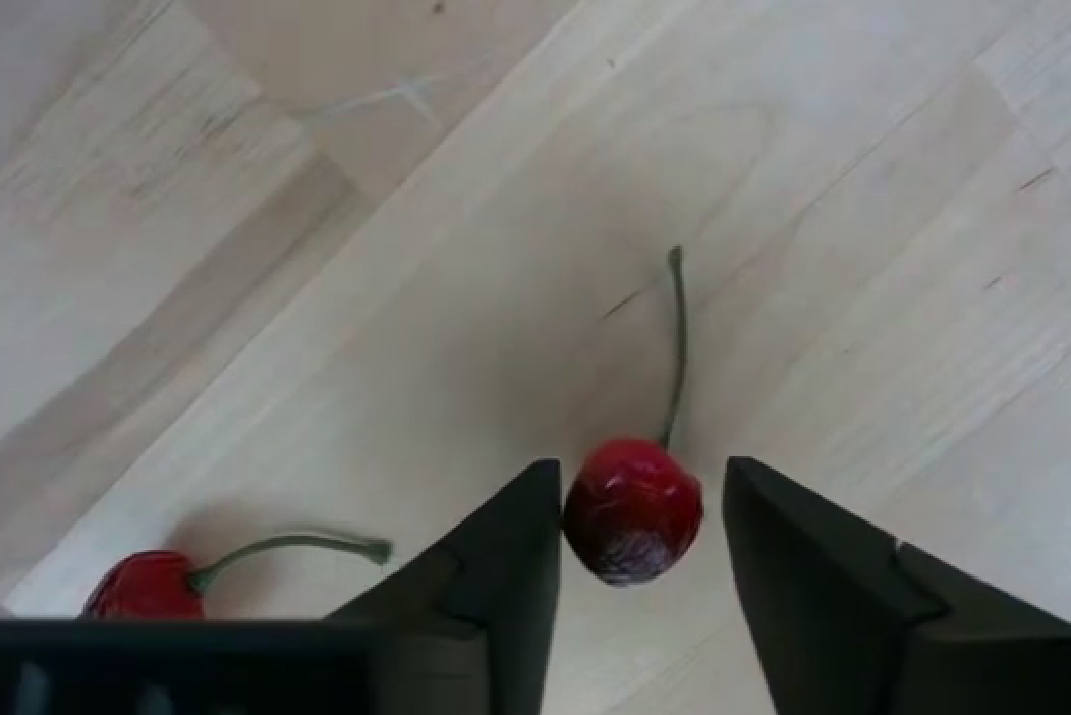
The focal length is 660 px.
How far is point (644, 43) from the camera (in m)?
0.091
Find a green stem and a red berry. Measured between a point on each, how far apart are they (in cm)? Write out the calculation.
Green stem: pixel (373, 548), depth ≈ 10.4 cm
Red berry: pixel (632, 516), depth ≈ 9.2 cm
Difference in the image plane ≈ 4.1 cm
Depth difference = 10.4 - 9.2 = 1.2 cm
Distance = √(difference in the image plane² + depth difference²) = √(4.1² + 1.2²) = 4.3 cm
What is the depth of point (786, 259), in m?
0.097
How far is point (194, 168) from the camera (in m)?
0.092
